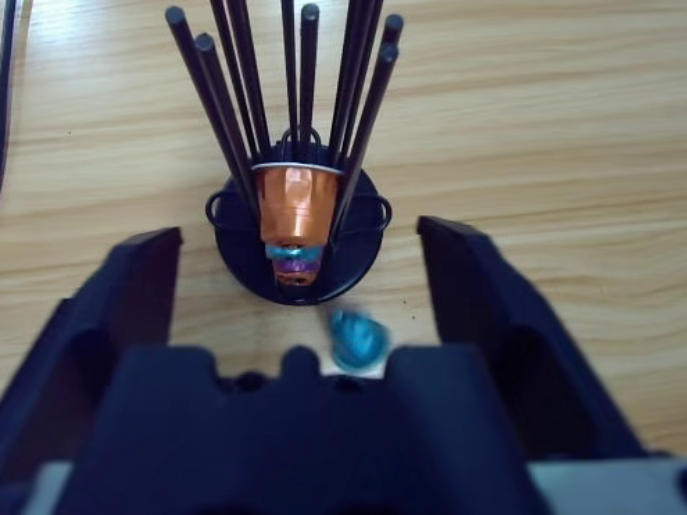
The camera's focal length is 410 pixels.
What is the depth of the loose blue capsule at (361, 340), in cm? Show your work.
Physical span ≈ 3.5 cm
Opposite edges: (332, 340), (389, 340)
Span in pixels = 389 − 332 = 57 px
Depth = focal length × physical span ÷ span in pixels = 410 × 3.5 ÷ 57 = 25.2 cm
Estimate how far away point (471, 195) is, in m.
0.279
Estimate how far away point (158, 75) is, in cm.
29.8
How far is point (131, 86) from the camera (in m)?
0.296
